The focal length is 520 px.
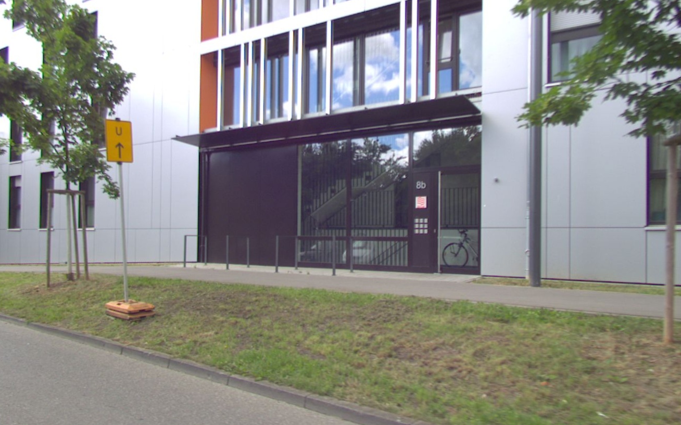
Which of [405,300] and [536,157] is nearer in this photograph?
[405,300]

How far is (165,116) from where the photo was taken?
1647 centimetres

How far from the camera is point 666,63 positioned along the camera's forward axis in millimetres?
5043

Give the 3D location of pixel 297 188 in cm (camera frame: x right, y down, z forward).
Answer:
(-118, -65, 1404)

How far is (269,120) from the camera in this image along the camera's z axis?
14.9m

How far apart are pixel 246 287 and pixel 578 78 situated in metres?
5.77

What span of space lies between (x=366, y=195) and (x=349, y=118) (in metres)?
5.47

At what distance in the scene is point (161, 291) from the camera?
8.73 metres

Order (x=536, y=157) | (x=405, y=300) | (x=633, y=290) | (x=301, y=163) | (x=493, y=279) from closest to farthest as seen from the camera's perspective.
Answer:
(x=405, y=300) → (x=633, y=290) → (x=493, y=279) → (x=536, y=157) → (x=301, y=163)

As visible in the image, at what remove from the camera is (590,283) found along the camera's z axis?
915cm

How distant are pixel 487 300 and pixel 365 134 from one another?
7150 millimetres

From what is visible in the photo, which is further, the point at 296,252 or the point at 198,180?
the point at 198,180

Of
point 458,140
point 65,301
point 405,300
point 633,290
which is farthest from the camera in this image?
point 458,140

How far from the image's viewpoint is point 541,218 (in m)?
9.41

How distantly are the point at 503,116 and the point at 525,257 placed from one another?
9.41 feet

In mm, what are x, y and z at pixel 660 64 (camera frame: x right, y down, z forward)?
(2932, -1326, 5029)

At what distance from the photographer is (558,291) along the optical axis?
8.05 meters

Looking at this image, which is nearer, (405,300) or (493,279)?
(405,300)

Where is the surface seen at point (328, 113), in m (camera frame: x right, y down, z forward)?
(-0.30, -2.22, 12.09)

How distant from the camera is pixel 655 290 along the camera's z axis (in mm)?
8077

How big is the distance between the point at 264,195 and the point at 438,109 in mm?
5369

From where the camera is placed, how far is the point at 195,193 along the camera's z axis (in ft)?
51.4

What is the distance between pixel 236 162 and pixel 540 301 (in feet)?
33.6
